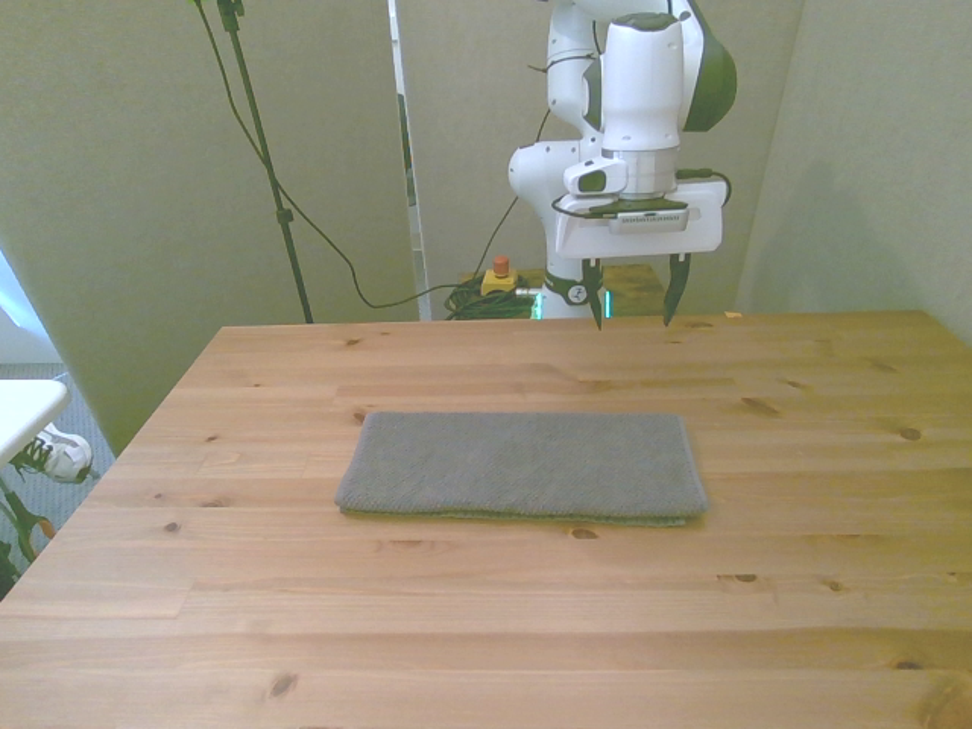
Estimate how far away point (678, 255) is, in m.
0.725
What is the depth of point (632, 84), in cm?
61.6
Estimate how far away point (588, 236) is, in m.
0.711
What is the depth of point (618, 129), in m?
0.648
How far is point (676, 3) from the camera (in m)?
0.753
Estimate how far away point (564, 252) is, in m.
0.721
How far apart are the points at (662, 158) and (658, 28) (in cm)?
12.6
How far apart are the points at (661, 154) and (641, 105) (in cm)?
5.5
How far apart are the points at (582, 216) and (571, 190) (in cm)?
4.0
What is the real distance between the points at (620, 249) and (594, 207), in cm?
6.3
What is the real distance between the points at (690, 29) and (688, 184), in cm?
20.7
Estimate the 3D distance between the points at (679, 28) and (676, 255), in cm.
24.4
